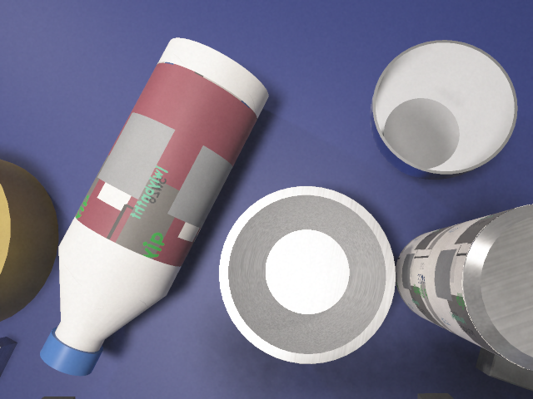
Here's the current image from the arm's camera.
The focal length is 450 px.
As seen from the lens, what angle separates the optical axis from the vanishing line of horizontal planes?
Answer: 80 deg
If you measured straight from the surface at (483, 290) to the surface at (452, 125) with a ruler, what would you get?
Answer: 0.164 m
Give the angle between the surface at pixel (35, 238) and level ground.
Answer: 90 deg
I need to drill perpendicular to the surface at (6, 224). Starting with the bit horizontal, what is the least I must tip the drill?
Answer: 87 deg
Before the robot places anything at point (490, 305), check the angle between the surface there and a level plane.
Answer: 0 deg
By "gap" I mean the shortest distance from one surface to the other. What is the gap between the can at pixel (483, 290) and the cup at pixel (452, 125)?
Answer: 0.025 m
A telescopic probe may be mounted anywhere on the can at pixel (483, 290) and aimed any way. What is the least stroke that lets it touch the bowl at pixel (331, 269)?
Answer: 0.007 m
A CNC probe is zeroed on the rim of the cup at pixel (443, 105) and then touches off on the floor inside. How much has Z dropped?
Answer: 0.050 m
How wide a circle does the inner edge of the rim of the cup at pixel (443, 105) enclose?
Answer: 0.068 m
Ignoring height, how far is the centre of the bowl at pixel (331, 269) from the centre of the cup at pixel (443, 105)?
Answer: 0.110 m
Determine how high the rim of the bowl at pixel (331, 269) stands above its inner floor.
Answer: 0.040 m
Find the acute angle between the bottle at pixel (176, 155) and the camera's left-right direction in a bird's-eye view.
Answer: 63 deg
